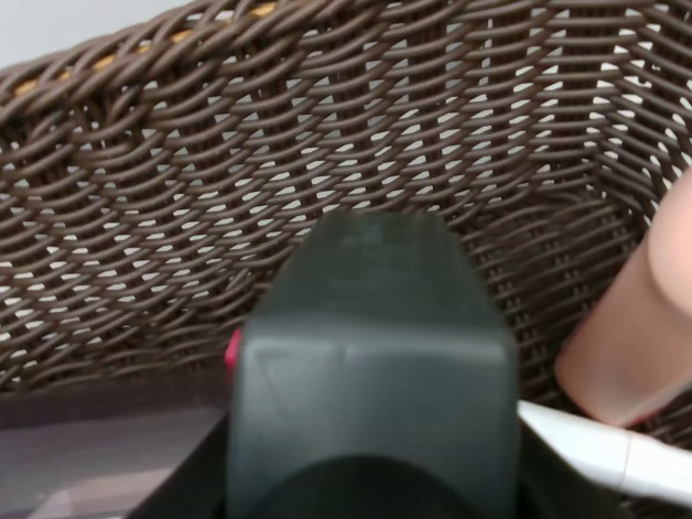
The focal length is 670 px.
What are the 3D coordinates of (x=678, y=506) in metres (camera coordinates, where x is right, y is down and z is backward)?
(0.089, 0.066, -0.180)

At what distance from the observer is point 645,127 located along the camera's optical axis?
21.1 cm

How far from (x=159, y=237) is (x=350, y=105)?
7.3cm

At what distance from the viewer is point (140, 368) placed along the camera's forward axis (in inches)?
8.85

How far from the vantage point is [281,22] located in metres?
0.169

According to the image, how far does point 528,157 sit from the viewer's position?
0.742ft

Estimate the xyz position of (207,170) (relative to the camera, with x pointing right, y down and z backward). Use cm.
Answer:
(-4.1, -2.6, -19.9)

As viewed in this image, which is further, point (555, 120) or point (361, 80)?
point (555, 120)

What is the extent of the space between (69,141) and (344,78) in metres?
0.075

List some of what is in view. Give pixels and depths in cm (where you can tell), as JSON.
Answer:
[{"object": "small pink white-capped bottle", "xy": [656, 316], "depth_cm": 14.4}, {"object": "white marker", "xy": [595, 449], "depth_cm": 17.1}, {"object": "pink cup", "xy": [231, 349]}, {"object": "dark green pump bottle", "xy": [369, 372]}]

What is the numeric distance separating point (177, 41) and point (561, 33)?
110 millimetres

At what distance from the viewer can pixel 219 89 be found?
0.179 m

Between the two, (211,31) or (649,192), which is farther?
(649,192)

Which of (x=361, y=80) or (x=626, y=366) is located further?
(x=361, y=80)

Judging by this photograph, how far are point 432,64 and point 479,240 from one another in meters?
0.068

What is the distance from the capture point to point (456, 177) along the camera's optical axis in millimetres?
229

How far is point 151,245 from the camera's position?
0.695ft

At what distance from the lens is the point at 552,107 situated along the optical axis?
0.216 m
